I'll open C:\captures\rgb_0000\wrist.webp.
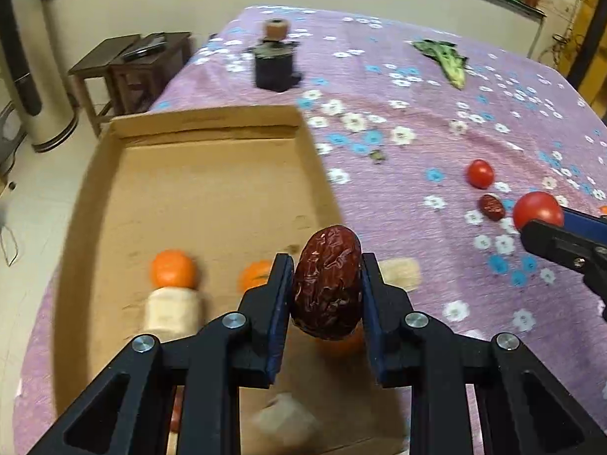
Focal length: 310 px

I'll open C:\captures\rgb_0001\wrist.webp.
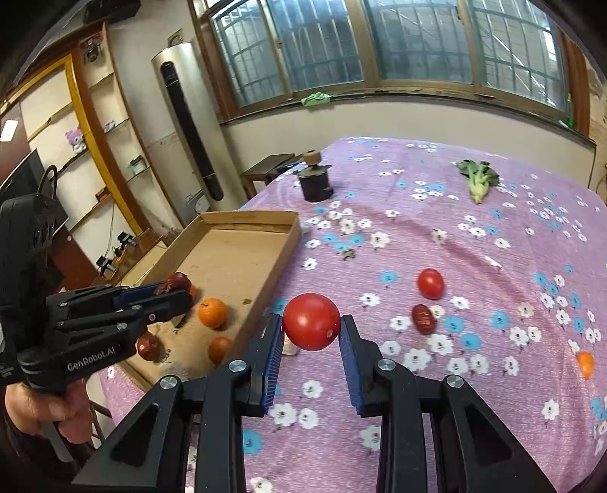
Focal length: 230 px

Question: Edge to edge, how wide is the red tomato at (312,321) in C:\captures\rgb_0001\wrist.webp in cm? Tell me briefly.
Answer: It's about 2.9cm across.

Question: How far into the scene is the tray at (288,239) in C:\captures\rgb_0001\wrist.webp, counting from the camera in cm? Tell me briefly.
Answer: 30.8cm or so.

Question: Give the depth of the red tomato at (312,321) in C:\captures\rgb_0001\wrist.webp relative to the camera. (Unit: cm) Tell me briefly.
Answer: Somewhere near 10.8cm.

